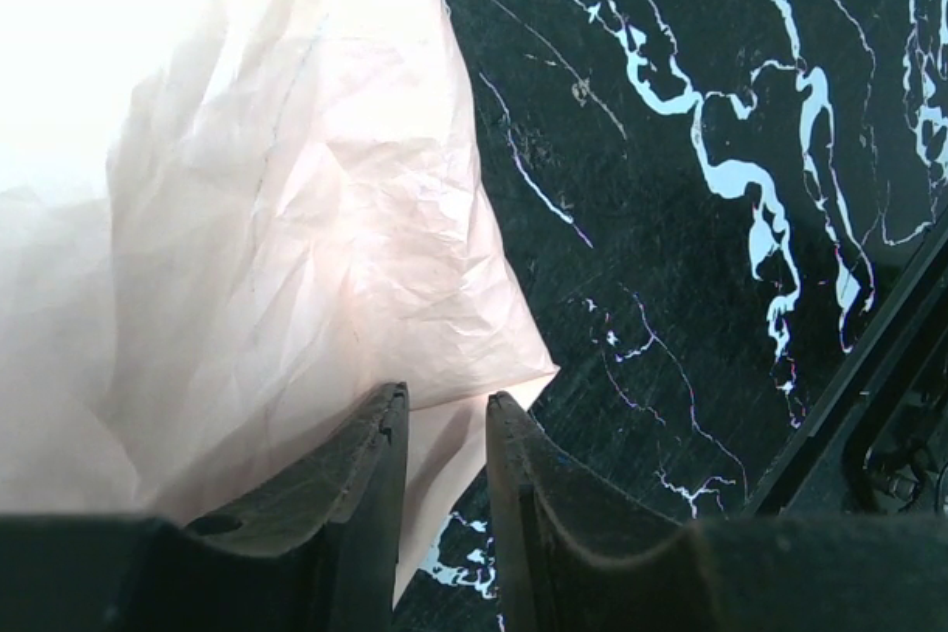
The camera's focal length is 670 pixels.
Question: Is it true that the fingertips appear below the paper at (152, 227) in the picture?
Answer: Yes.

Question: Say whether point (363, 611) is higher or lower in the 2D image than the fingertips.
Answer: In the 2D image, point (363, 611) appears lower than the fingertips.

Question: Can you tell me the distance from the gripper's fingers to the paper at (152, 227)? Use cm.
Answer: Measured at the fingertips, my distance to the paper is 6.9 cm.

